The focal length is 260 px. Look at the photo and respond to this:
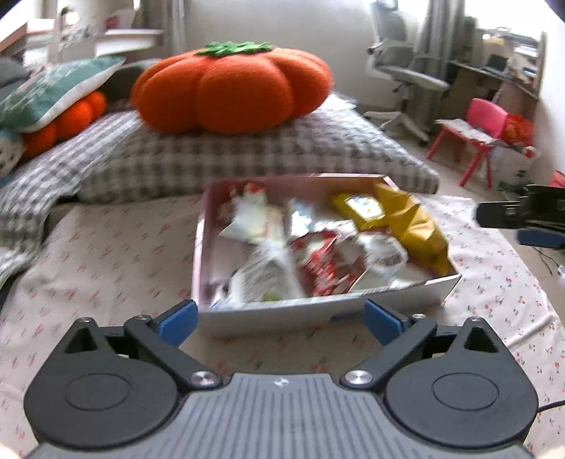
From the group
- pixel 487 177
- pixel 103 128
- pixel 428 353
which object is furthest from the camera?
pixel 487 177

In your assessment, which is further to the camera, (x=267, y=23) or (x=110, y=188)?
(x=267, y=23)

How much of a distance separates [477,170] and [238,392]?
6.059 feet

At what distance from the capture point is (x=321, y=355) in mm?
208

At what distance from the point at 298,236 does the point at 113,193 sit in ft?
0.989

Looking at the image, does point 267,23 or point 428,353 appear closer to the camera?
point 428,353

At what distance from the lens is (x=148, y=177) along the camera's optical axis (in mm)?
352

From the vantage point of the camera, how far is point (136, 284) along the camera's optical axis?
25.6 centimetres

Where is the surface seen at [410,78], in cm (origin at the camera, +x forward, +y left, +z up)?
(128.0, -82.9, 102.7)

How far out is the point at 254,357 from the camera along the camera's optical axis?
0.208 m

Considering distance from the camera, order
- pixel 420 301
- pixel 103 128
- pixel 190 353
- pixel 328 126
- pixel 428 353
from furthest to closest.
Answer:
pixel 103 128, pixel 328 126, pixel 420 301, pixel 190 353, pixel 428 353

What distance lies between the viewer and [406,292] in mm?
211

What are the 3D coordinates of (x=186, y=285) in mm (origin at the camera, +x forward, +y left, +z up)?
(261, 98, -47)

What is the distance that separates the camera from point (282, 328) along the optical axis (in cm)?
21.7

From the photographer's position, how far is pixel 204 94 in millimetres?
309

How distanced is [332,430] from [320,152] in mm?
393

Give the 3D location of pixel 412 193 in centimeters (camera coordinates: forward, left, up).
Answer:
(41.7, -23.4, 8.3)

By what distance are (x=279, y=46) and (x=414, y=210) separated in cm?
205.1

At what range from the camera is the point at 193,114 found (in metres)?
0.332

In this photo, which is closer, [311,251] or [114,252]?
[311,251]

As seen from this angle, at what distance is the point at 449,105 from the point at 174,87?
227.3cm

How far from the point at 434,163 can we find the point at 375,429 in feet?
5.576

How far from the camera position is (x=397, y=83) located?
1840 millimetres
